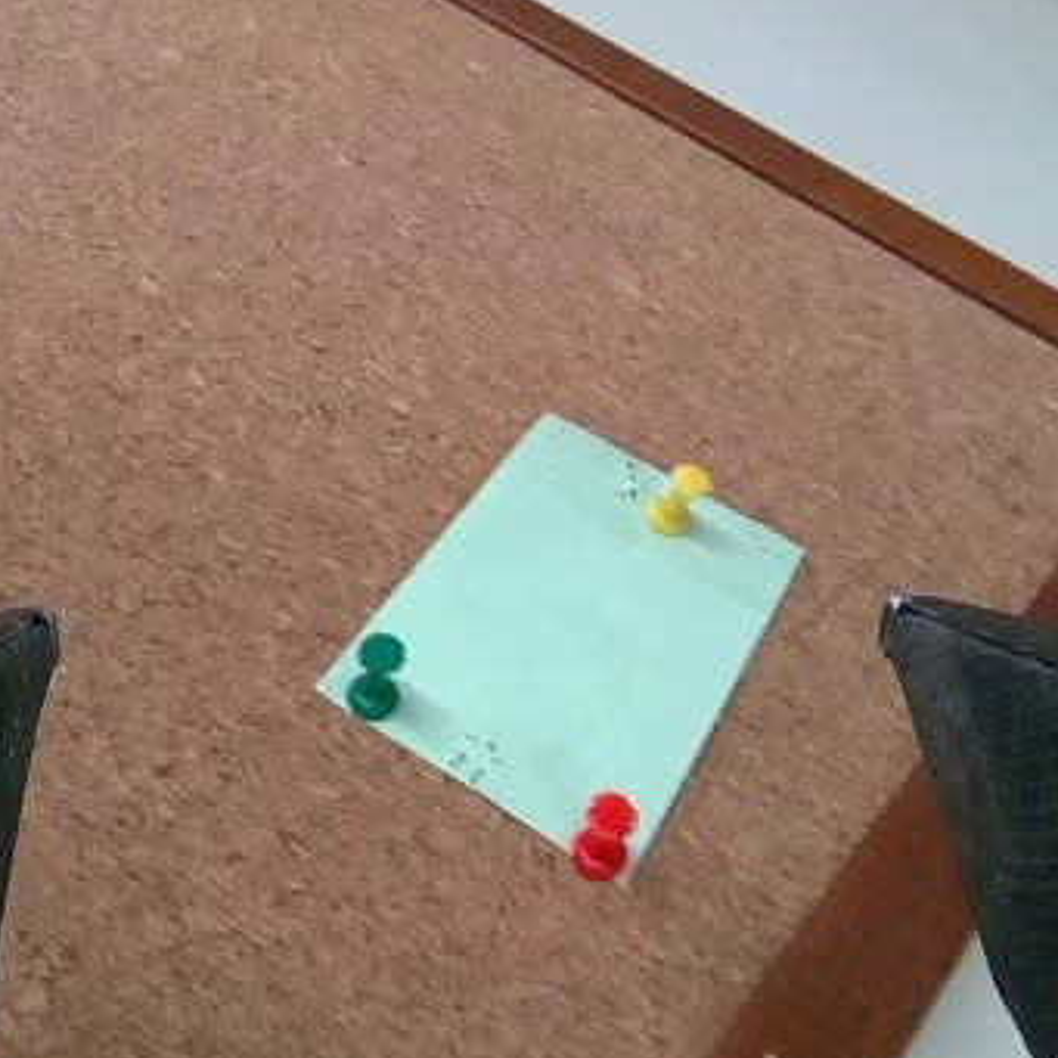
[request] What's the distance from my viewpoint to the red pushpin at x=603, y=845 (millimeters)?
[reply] 159 millimeters from the camera.
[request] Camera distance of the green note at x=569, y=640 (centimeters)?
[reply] Roughly 18.5 centimeters from the viewpoint.
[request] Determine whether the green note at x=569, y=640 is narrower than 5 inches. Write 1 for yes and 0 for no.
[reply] 1
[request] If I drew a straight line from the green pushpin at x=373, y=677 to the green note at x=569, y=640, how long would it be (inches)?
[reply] It comes to 1.3 inches.
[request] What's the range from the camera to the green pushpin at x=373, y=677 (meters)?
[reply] Somewhere near 0.171 meters.
